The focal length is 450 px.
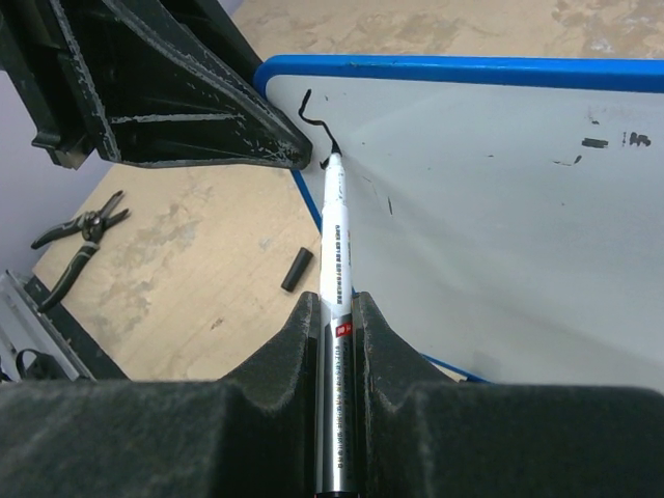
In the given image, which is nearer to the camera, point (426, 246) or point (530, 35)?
point (426, 246)

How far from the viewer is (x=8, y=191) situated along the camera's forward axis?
593mm

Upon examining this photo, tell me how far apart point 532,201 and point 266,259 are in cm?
31.1

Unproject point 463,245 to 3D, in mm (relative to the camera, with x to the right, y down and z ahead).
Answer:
(54, -1, 184)

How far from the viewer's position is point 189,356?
1.371ft

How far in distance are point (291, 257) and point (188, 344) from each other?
0.419ft

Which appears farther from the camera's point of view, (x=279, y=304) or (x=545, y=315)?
(x=279, y=304)

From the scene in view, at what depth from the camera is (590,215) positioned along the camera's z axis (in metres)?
0.14

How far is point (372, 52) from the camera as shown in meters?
0.50

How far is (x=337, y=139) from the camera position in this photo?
0.590ft

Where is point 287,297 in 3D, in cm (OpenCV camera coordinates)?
(-3.9, 4.3, 39.7)

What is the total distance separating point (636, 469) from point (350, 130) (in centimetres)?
15.4

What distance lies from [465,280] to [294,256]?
23.1 cm

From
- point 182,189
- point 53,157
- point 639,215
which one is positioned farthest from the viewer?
point 182,189

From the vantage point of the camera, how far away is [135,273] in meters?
0.51

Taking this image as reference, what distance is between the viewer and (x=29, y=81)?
16.2 cm

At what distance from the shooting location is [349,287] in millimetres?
141
